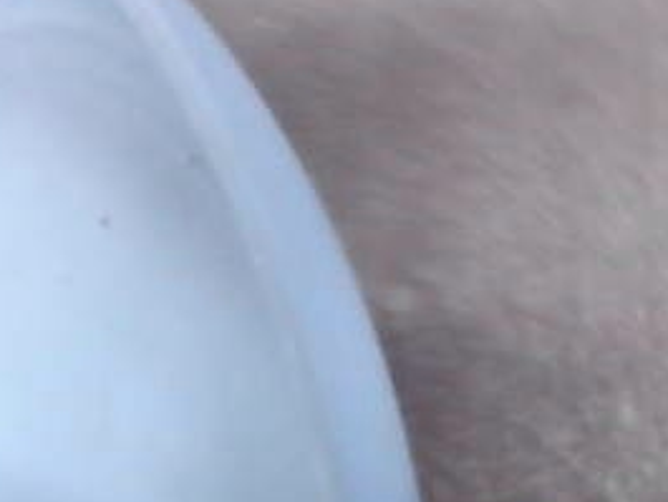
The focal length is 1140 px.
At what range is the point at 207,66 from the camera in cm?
13.2

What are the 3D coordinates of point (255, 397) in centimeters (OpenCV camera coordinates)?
(-1.1, 2.1, 16.2)

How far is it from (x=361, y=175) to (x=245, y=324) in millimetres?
64

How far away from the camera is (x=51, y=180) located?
18.7 cm

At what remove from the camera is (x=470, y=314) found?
20.4 cm

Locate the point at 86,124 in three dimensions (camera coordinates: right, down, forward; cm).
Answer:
(-3.7, -1.9, 17.8)

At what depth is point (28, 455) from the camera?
7.85 inches

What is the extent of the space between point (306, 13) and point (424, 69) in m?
0.029

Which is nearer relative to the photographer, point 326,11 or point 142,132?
point 142,132

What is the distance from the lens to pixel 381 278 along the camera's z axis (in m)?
0.213

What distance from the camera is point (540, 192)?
7.90 inches

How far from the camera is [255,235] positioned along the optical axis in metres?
0.120

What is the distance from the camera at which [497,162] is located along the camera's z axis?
0.205 metres

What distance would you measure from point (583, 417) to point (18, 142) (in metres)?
0.103

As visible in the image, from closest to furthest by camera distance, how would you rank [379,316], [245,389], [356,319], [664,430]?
[356,319] → [245,389] → [664,430] → [379,316]

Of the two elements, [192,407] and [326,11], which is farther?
[326,11]

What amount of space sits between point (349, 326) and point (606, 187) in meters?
0.091

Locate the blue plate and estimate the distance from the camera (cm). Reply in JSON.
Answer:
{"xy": [21, 399], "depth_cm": 19.9}
